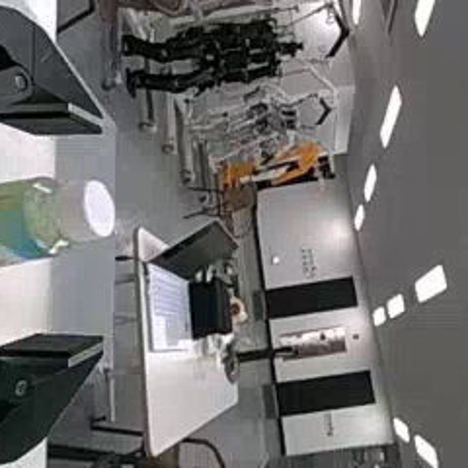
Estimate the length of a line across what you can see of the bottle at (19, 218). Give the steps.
Actual size ≈ 5.2 cm
Opposite edges: (13, 181), (27, 260)
Size in the image = √((27 - 13)² + (260 - 181)²) = 80 px
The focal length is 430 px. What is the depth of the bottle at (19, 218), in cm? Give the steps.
Distance from the camera = focal length · actual size / size in the image = 430 · 5.2 / 80 = 27.9 cm
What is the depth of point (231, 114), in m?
4.98
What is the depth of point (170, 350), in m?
1.26
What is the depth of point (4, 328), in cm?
43.7
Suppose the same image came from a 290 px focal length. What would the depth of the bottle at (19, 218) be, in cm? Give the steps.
Distance from the camera = focal length · actual size / size in the image = 290 · 5.2 / 80 = 18.9 cm
